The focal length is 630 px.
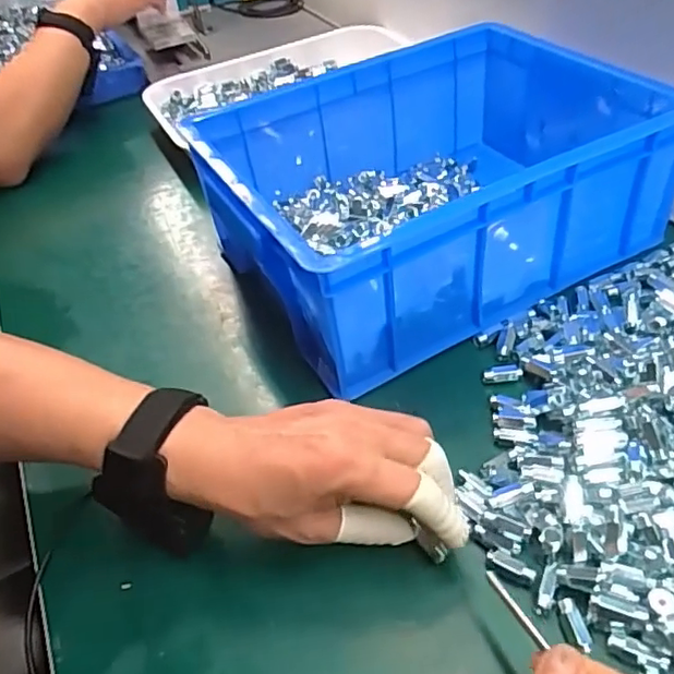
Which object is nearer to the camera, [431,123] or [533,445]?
[533,445]

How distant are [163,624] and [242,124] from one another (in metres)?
0.403

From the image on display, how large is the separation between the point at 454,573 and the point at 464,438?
0.292 feet

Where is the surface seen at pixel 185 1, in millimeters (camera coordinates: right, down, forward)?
(-239, -531, 1010)

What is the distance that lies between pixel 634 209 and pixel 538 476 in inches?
10.03

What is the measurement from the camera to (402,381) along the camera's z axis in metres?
0.462

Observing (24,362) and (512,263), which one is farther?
(512,263)

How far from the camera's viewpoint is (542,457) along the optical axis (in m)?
0.383

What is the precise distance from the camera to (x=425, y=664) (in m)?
0.330

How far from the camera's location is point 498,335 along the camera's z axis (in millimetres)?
476

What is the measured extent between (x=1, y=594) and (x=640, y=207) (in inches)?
50.29

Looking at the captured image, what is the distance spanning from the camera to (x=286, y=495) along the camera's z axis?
32.0 centimetres

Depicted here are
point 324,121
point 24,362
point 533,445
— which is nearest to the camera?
point 24,362

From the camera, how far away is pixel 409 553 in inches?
14.74

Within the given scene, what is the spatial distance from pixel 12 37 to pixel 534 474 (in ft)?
3.248

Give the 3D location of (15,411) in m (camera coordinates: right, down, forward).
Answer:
(-0.171, 0.040, 0.343)

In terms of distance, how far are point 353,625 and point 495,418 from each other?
0.162m

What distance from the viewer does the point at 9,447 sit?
35.1 centimetres

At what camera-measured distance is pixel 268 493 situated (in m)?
0.324

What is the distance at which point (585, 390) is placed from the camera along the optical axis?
16.14 inches

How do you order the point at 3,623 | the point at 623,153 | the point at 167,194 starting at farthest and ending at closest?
the point at 3,623 → the point at 167,194 → the point at 623,153

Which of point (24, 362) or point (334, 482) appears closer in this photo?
point (334, 482)

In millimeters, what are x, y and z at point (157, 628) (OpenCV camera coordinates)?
(-100, 163, 356)
